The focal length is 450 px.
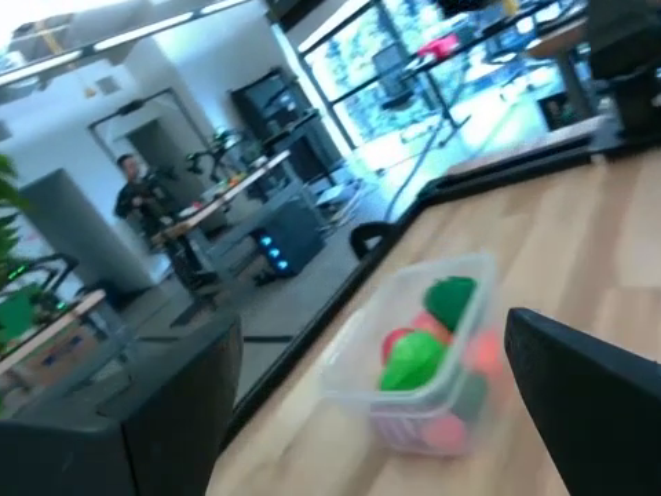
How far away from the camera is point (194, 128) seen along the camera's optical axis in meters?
4.838

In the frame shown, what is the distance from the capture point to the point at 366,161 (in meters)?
5.221

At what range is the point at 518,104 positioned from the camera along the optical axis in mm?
3905

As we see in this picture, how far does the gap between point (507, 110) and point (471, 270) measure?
3997mm

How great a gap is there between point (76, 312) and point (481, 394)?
9.662 feet

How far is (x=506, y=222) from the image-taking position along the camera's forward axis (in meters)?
0.626

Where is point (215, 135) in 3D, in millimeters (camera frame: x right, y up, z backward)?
(-1248, 1218, -4853)

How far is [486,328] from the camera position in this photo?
1.198 ft

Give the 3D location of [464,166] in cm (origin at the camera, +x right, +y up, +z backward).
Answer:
(27.0, 16.5, -89.8)

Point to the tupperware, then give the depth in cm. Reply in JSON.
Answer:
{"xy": [416, 361], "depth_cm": 34.6}

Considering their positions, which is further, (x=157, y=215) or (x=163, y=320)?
(x=163, y=320)

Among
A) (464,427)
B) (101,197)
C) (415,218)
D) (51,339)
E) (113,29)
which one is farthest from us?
(101,197)

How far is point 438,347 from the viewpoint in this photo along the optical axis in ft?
1.147

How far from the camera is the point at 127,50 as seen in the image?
475.0 centimetres

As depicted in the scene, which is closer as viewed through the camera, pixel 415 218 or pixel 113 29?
pixel 415 218

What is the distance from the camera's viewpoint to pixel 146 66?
189.67 inches

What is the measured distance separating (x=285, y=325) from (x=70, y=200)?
3.098 metres

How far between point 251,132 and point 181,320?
2107 millimetres
